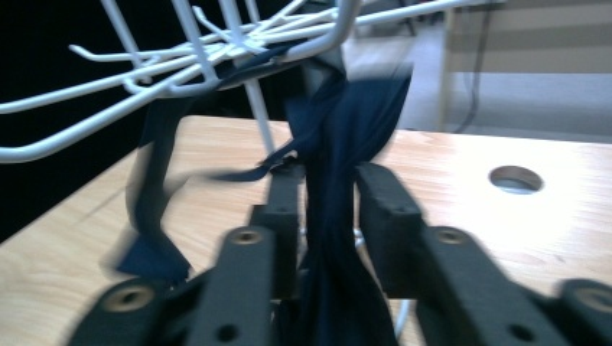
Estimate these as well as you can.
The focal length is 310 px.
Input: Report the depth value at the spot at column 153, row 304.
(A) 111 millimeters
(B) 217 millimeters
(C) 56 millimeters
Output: C
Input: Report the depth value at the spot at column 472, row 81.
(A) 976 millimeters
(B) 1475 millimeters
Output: B
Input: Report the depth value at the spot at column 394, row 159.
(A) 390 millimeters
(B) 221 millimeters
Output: A
